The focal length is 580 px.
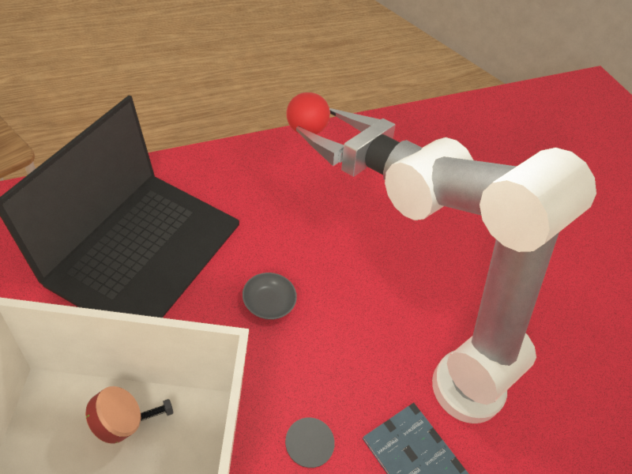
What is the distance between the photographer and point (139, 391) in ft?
3.36

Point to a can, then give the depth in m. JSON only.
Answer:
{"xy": [113, 415], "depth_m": 0.912}

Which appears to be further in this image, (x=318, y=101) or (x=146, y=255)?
(x=146, y=255)

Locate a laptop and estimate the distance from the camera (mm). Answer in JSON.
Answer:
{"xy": [112, 222], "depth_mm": 1225}

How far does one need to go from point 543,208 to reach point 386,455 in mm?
531

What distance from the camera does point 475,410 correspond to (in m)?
1.06

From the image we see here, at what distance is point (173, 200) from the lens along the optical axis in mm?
1285

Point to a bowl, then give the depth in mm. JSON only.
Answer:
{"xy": [269, 295], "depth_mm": 1183}

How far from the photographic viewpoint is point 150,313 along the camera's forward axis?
3.643 feet

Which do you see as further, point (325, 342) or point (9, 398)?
point (325, 342)

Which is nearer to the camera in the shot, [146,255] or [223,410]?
[223,410]

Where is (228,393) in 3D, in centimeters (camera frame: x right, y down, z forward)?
(-15.6, 28.1, 104.7)

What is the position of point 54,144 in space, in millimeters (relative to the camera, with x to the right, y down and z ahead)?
(-1096, -386, 2452)

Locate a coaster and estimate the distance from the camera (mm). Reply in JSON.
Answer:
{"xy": [310, 442], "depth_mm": 1015}

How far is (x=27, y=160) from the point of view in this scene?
1.79m

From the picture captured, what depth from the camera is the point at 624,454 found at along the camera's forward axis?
109.4 centimetres

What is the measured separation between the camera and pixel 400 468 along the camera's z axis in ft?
3.30

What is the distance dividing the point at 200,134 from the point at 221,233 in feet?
4.84

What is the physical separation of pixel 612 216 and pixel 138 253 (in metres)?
1.16

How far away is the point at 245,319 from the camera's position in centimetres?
114.6

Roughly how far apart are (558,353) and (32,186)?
106.5 centimetres
